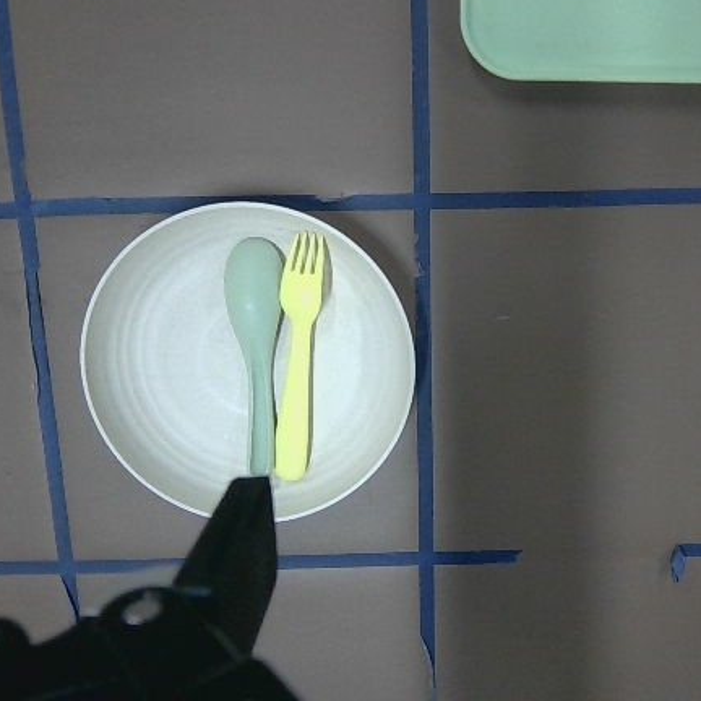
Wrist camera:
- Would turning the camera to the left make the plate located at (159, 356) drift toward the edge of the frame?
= no
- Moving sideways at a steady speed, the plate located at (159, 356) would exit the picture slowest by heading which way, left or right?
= right
